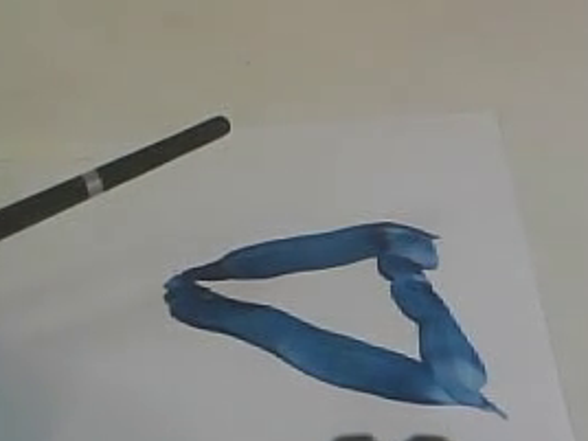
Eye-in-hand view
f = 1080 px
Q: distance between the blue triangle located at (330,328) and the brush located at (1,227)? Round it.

12 cm

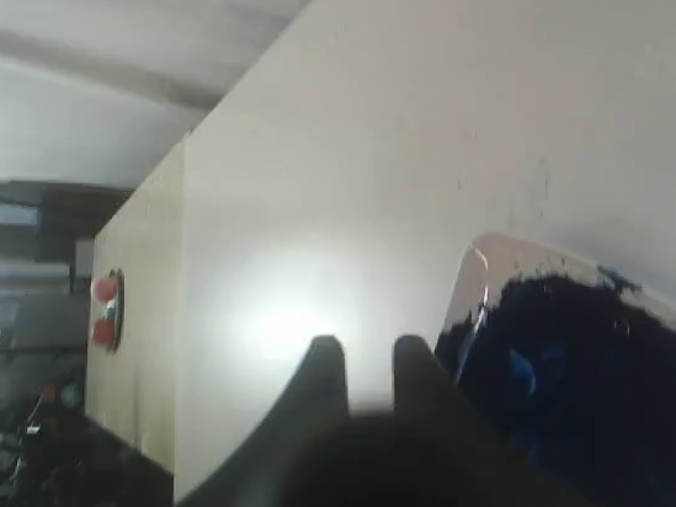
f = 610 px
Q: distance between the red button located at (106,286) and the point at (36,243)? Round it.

142 cm

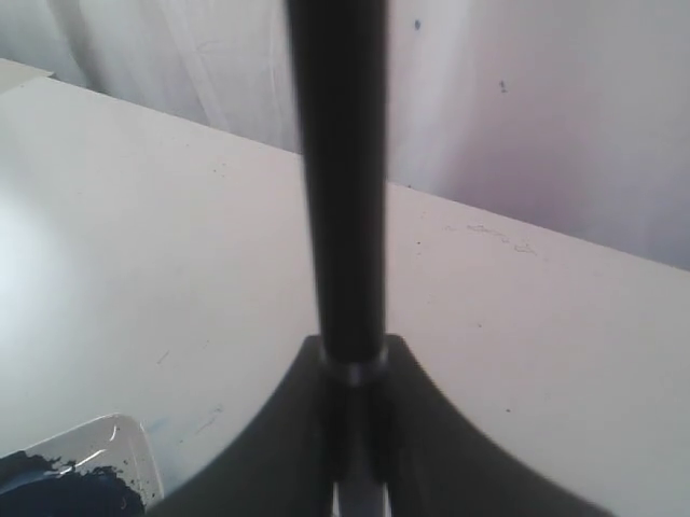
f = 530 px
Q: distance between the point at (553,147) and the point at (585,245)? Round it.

12 cm

